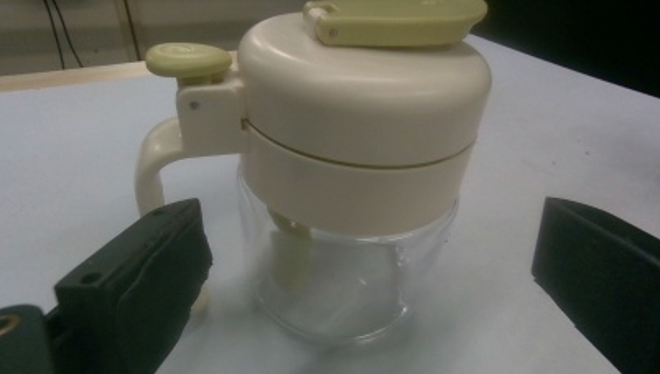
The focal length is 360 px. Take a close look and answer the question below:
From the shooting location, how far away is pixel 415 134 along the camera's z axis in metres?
0.09

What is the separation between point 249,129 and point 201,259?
4.0 cm

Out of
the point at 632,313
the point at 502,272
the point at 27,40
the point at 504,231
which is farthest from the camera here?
the point at 27,40

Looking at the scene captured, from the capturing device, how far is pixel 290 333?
15.7 centimetres

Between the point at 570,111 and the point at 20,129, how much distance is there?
0.50 metres

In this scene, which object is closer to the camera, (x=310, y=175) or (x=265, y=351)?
(x=310, y=175)

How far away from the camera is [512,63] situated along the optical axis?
494 millimetres

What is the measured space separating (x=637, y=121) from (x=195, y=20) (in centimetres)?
142.2

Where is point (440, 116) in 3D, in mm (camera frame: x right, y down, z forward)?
(28, -18, 91)

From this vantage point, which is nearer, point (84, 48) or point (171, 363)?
point (171, 363)

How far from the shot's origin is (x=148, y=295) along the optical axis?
0.214 feet

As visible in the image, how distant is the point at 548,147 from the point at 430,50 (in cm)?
26.8

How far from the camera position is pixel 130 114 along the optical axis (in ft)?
0.96

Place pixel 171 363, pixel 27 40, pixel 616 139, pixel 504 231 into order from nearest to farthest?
pixel 171 363
pixel 504 231
pixel 616 139
pixel 27 40

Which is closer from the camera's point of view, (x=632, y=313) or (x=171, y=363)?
(x=632, y=313)

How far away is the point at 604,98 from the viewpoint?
1.378 feet

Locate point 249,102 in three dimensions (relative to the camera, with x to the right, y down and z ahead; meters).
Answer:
(-0.022, -0.023, 0.099)

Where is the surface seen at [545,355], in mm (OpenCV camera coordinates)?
(98, 76, 159)

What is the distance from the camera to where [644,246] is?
0.217 ft

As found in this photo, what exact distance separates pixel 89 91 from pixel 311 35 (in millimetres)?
302

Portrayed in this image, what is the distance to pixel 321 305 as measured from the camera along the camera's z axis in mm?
170

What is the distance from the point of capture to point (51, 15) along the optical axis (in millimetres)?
1099

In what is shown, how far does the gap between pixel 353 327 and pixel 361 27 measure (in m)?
0.13
